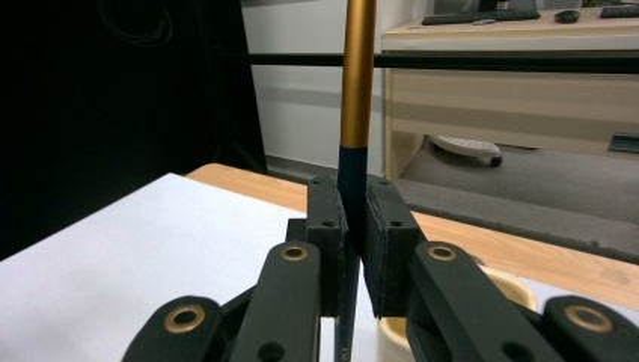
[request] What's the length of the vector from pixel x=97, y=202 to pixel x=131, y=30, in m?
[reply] about 0.67 m
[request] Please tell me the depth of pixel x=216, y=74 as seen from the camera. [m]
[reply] about 1.48 m
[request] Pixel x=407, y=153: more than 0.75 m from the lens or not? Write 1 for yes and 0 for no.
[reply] 1
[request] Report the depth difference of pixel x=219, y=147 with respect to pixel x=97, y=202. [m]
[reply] about 0.42 m
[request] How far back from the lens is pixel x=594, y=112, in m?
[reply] about 1.09 m
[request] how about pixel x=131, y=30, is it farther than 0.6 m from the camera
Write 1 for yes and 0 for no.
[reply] 1
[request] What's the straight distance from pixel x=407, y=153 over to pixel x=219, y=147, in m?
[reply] about 1.02 m
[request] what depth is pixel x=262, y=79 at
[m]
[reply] about 1.74 m
